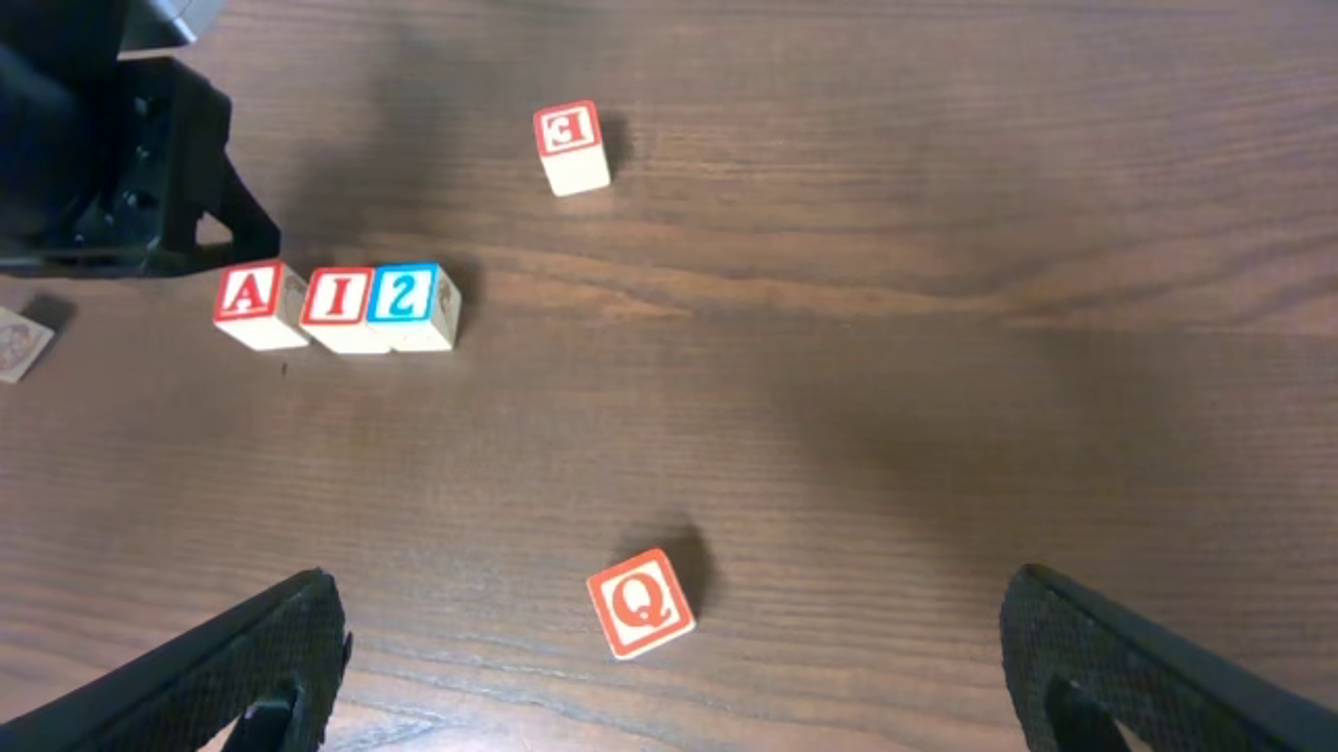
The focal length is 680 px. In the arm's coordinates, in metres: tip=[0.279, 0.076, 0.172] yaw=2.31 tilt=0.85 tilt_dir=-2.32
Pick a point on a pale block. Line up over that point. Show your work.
Pale block: pixel (414, 293)
Going straight down, the gripper lands at: (710, 657)
Gap right in the picture: about -0.125 m
Gap up in the picture: about 0.146 m
Picture right, in the arm's axes = (cos(yaw), sin(yaw)) = (cos(2.31), sin(2.31)) = (-0.674, 0.739)
Picture up, in the arm's axes = (-sin(yaw), cos(yaw)) = (-0.739, -0.674)
Move = gap right * picture right + gap up * picture up = -0.125 * (-0.674, 0.739) + 0.146 * (-0.739, -0.674) = (-0.024, -0.191) m
Target = tip + move = (0.279, 0.076) + (-0.024, -0.191) = (0.255, -0.115) m
Length of the move = sqrt((-0.024)^2 + (-0.191)^2) = 0.193 m
Lined up already (within 0.02 m)? 0.193 >= 0.02, so no
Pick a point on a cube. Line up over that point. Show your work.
Cube: pixel (569, 134)
Going straight down, the gripper lands at: (710, 657)
Gap right in the picture: about -0.059 m
Gap up in the picture: about 0.230 m
Picture right, in the arm's axes = (cos(yaw), sin(yaw)) = (cos(2.31), sin(2.31)) = (-0.674, 0.739)
Picture up, in the arm's axes = (-sin(yaw), cos(yaw)) = (-0.739, -0.674)
Move = gap right * picture right + gap up * picture up = -0.059 * (-0.674, 0.739) + 0.230 * (-0.739, -0.674) = (-0.130, -0.199) m
Target = tip + move = (0.279, 0.076) + (-0.130, -0.199) = (0.149, -0.123) m
Length of the move = sqrt((-0.130)^2 + (-0.199)^2) = 0.238 m
Lined up already (within 0.02 m)? 0.238 >= 0.02, so no
